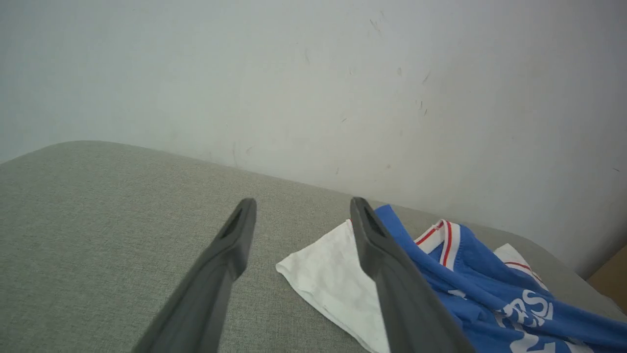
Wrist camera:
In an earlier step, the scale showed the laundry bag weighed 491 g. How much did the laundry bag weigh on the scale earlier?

The laundry bag weighed 491 g.

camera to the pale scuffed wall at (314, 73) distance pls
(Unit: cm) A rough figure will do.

51

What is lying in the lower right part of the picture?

It is a blue piece of clothing with white lettering.

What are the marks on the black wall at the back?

The wall is pale, not black; the marks look like scuffs.

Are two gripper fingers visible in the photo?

Yes, two gripper fingers reach up from the bottom of the photo.

